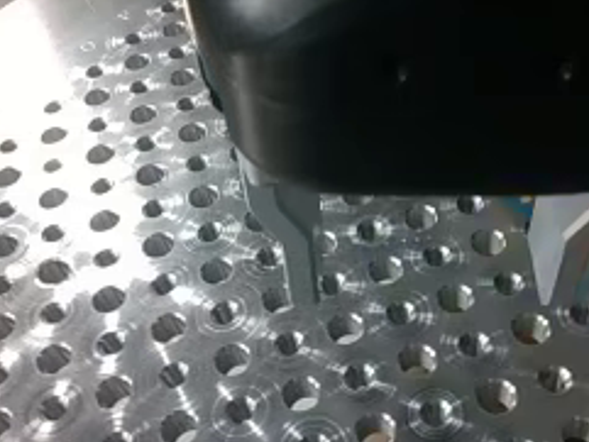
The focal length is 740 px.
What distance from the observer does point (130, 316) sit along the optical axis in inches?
7.75

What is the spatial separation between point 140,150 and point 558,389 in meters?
0.144

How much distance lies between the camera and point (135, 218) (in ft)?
0.719

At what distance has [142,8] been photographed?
0.947 feet

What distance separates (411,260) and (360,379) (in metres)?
0.037

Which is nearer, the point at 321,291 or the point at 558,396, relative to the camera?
the point at 558,396

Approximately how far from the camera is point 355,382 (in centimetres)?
17.3

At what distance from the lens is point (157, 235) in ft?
0.702

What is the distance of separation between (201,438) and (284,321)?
1.37 inches

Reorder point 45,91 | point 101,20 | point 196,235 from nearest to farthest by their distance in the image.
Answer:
1. point 196,235
2. point 45,91
3. point 101,20

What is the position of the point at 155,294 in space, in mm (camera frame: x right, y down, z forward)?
(-36, 19, 200)

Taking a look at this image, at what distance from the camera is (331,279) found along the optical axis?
0.194 metres

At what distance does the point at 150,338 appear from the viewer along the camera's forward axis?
0.191 meters

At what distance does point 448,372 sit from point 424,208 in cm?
5.1

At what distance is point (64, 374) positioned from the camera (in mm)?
189

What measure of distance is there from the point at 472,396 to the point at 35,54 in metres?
0.200

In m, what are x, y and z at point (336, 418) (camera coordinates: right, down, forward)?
(0.009, 0.045, 0.168)

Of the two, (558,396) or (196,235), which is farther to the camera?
(196,235)

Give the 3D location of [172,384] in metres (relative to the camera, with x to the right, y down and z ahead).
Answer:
(-0.029, 0.039, 0.182)

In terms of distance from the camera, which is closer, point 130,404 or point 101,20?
point 130,404

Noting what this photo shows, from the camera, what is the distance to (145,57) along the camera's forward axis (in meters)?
0.269

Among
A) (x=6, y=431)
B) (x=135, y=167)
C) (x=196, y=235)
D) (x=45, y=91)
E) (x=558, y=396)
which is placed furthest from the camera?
(x=45, y=91)
